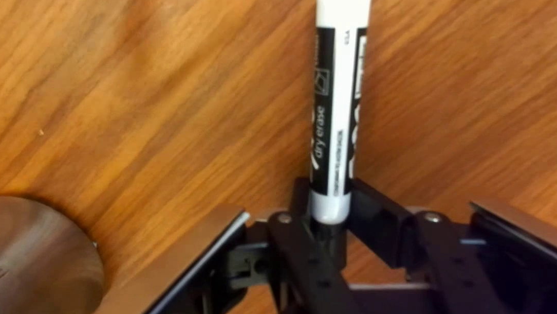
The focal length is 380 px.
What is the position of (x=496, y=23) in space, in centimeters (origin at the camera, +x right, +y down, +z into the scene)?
(8.8, -5.4, 15.5)

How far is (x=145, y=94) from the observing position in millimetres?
174

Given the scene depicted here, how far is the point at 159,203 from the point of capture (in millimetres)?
196

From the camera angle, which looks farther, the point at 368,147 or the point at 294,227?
the point at 368,147

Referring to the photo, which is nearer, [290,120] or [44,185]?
[290,120]

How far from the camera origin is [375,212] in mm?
135

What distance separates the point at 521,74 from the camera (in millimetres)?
162

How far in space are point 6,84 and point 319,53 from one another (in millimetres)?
150

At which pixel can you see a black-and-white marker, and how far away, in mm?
(341, 101), 137 mm

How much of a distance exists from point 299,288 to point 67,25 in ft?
0.50

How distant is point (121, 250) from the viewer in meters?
0.21

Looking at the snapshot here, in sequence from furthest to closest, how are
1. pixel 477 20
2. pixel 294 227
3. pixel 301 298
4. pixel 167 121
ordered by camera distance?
pixel 167 121 → pixel 477 20 → pixel 294 227 → pixel 301 298

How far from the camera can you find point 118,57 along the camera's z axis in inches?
6.64

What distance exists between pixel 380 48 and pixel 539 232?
9.1cm

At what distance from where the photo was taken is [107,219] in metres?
0.20

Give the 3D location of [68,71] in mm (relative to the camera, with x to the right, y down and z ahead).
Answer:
(-97, -39, 172)

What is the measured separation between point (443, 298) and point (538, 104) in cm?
12.6

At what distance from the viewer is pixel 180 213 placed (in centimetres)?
19.8
